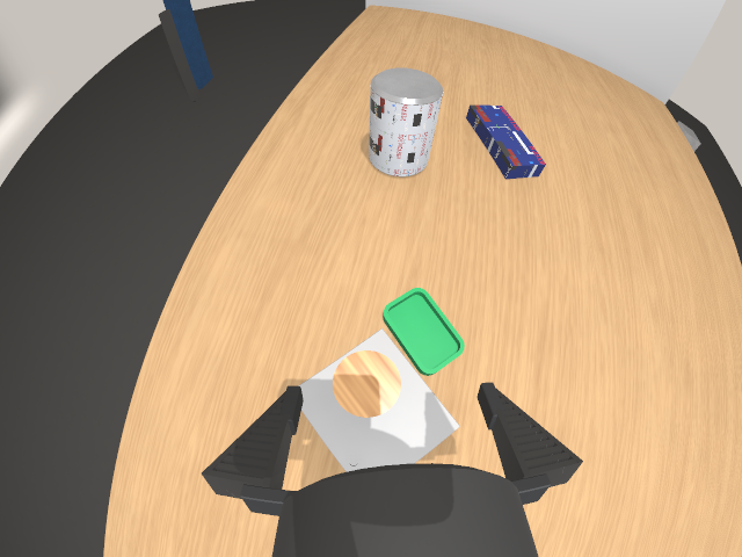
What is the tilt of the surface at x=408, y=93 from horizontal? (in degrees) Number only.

1

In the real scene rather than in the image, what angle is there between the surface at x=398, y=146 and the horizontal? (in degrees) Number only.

90

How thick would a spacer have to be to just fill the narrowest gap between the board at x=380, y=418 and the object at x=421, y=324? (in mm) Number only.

5

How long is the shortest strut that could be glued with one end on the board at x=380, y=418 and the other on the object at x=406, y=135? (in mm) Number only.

184

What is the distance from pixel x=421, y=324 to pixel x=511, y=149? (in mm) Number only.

259

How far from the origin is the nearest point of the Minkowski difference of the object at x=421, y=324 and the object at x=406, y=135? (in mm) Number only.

143

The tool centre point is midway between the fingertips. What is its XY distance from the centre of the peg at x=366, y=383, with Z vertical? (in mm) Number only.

16

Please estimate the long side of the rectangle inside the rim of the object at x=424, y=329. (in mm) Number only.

66

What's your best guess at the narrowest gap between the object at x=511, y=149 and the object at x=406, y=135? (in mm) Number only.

90

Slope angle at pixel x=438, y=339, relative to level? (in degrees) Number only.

0

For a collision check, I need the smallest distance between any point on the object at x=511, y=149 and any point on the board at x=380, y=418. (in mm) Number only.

252

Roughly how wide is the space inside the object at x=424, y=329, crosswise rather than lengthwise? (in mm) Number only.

39

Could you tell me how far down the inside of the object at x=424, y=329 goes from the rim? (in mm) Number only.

8

